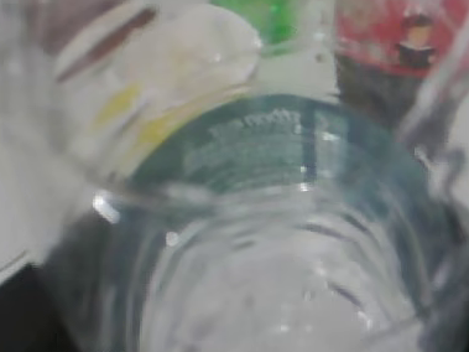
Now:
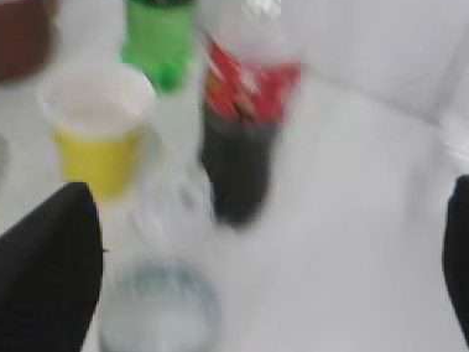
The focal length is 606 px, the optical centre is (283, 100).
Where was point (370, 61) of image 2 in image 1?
out of view
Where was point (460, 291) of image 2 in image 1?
on the gripper
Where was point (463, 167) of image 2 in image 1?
out of view
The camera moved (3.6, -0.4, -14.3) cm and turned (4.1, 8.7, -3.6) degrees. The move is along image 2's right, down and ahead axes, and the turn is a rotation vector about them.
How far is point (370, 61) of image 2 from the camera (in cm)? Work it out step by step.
Same point in image 1: out of view, so can't triangulate
Depth by eye ≈ 55.7 cm
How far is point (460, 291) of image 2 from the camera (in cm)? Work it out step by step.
Same point in image 1: it moves with the camera, so can't triangulate
Depth by eye ≈ 11.3 cm
